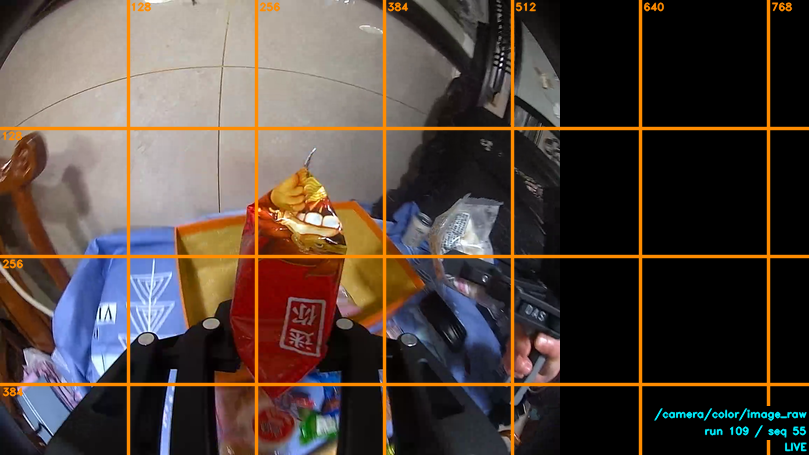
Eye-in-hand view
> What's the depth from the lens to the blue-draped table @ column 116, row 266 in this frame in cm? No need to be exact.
34 cm
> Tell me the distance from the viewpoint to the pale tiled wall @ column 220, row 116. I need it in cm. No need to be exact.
31 cm
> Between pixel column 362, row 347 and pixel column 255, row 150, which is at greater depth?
pixel column 255, row 150
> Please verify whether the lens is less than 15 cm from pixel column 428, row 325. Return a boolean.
false
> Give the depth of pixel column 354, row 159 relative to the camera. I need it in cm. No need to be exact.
46 cm
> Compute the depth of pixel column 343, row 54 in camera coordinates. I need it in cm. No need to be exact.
28 cm
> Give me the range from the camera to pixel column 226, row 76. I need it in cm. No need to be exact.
26 cm
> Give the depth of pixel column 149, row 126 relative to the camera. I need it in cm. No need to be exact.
27 cm
